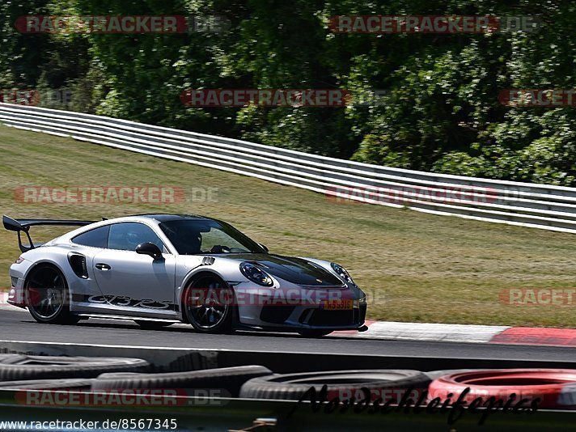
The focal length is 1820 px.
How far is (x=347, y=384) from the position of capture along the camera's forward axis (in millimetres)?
8384

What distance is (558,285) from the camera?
24.6 meters

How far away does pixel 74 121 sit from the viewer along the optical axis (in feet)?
185

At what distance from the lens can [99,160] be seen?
1961 inches

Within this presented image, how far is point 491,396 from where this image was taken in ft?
24.3

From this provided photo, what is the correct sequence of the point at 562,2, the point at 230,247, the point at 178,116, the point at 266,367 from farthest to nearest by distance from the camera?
the point at 178,116 > the point at 562,2 > the point at 230,247 > the point at 266,367

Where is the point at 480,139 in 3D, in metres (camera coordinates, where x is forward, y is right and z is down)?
(46.45, 4.91, -1.95)

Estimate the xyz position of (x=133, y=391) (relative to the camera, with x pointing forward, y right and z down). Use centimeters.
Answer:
(819, -69, 79)

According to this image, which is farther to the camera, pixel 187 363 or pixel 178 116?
pixel 178 116

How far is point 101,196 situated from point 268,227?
736 cm

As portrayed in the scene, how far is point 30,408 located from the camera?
25.3 feet

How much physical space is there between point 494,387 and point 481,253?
871 inches

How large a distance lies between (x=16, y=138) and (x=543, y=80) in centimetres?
1967

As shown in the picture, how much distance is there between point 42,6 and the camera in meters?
72.5

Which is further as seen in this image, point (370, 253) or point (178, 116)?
point (178, 116)

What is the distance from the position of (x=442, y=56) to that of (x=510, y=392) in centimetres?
3782

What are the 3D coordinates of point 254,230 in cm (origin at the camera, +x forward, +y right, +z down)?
(3387, -63, 26)

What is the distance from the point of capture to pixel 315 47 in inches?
2065

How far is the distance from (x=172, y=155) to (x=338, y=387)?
42.7 metres

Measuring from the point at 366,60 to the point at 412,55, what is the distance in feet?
6.03

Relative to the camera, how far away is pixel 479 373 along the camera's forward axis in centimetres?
842

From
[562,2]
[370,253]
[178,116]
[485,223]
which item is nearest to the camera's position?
[370,253]

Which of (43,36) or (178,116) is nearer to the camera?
(178,116)
